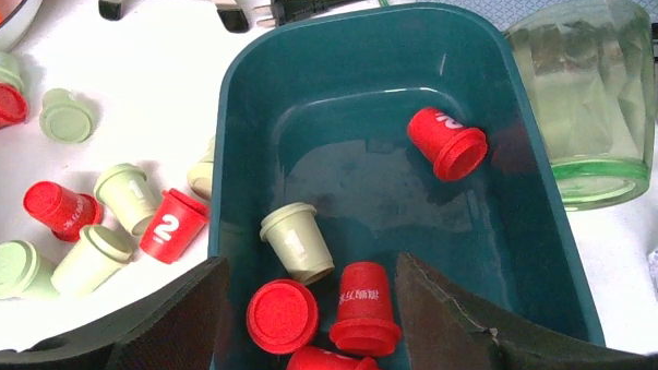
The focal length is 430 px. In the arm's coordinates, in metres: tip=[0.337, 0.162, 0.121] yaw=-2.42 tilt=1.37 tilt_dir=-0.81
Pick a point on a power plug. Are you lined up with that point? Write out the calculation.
Power plug: pixel (275, 7)
Where the gripper would land if it went straight down: (330, 323)
Error right in the picture: about -0.039 m
Error up in the picture: about 0.250 m
Picture right, in the arm's axes = (cos(yaw), sin(yaw)) = (cos(-2.42), sin(-2.42)) = (-0.751, -0.661)
Picture up, in the arm's axes = (-sin(yaw), cos(yaw)) = (0.661, -0.751)
Move = error right * picture right + error up * picture up = -0.039 * (-0.751, -0.661) + 0.250 * (0.661, -0.751) = (0.195, -0.162) m
Target = tip + move = (0.337, 0.162) + (0.195, -0.162) = (0.532, 0.000) m
Distance to move = sqrt(0.195^2 + (-0.162)^2) = 0.254 m
Lined up (within 0.02 m)? 0.254 >= 0.02, so no
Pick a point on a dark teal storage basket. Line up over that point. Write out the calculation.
Dark teal storage basket: pixel (232, 84)
Where the gripper would land if it went straight down: (330, 323)
Error right in the picture: about -0.050 m
Error up in the picture: about 0.135 m
Picture right, in the arm's axes = (cos(yaw), sin(yaw)) = (cos(-2.42), sin(-2.42)) = (-0.751, -0.661)
Picture up, in the arm's axes = (-sin(yaw), cos(yaw)) = (0.661, -0.751)
Move = error right * picture right + error up * picture up = -0.050 * (-0.751, -0.661) + 0.135 * (0.661, -0.751) = (0.127, -0.068) m
Target = tip + move = (0.337, 0.162) + (0.127, -0.068) = (0.464, 0.094) m
Distance to move = sqrt(0.127^2 + (-0.068)^2) = 0.144 m
Lined up before moving (within 0.02 m)? 0.144 >= 0.02, so no
